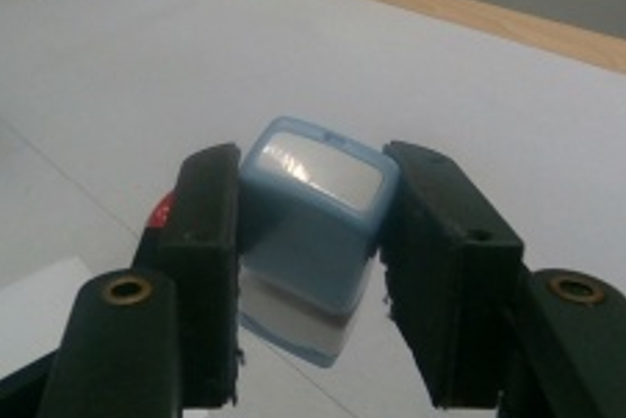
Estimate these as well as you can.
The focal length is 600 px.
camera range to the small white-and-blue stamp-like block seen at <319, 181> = 9.0 cm
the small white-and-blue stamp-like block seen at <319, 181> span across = 2.1 cm
